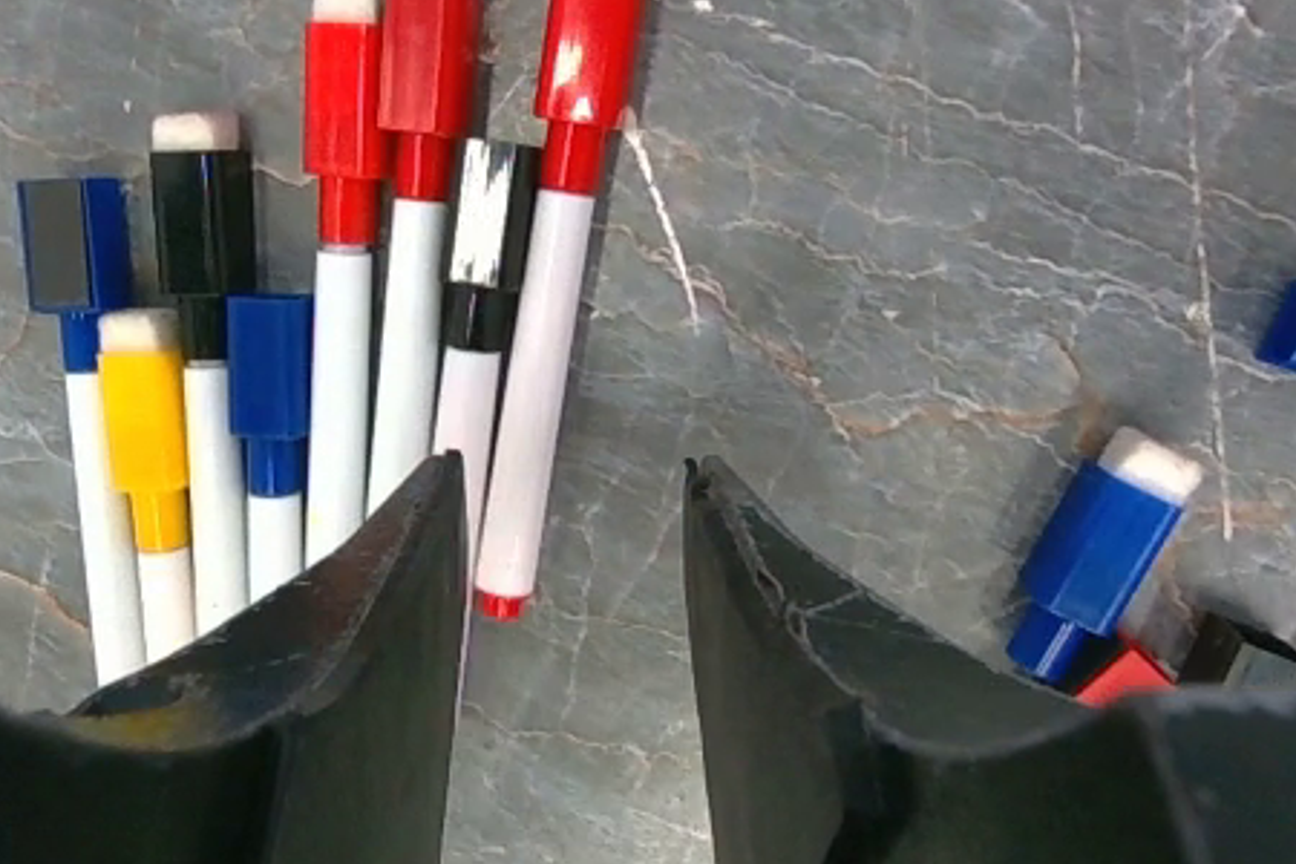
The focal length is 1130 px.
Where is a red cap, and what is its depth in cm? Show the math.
Position in the image: (597, 4)
Endpoints: (538, 72), (629, 86)
Size in pixels = sqrt((629 - 538)^2 + (86 - 72)^2) = 92 px
True size ≈ 1.4 cm
Depth = focal length * true size / size in pixels = 1130 * 1.4 / 92 = 17.2 cm
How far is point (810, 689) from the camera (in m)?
0.076
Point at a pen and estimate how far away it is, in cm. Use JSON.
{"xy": [73, 220], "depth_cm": 18.4}
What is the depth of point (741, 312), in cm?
18.1
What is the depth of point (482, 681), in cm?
19.8
